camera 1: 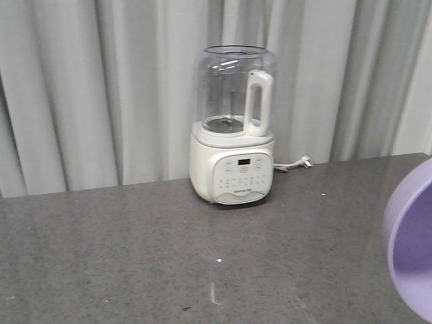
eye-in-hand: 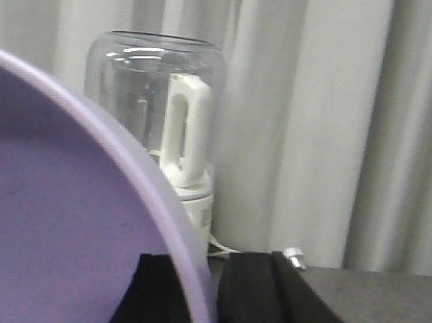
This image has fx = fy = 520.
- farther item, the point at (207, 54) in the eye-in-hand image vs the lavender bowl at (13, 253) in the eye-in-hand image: the point at (207, 54) in the eye-in-hand image
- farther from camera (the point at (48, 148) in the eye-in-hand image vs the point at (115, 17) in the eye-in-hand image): the point at (115, 17) in the eye-in-hand image
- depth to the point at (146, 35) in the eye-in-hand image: 75 cm
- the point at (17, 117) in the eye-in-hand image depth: 14 cm
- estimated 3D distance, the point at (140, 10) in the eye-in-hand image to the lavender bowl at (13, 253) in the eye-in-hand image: 68 cm
